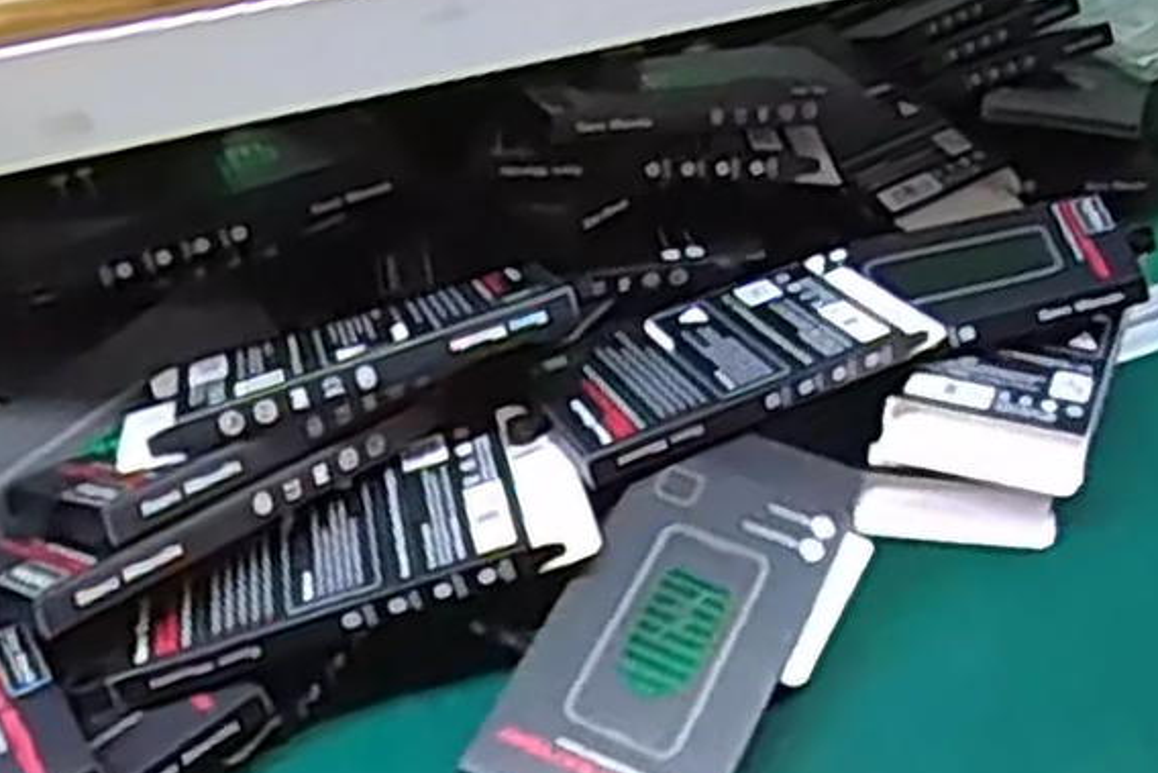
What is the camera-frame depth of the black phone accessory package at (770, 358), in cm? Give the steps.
Edges: (557, 435), (893, 294)
Real size across the line of sight ≈ 14.0 cm
Size in pixels = √((893 - 557)² + (435 - 294)²) = 364 px
Focal length ≈ 1550 px
Depth = focal length · real size / size in pixels = 1550 · 14.0 / 364 = 59.6 cm
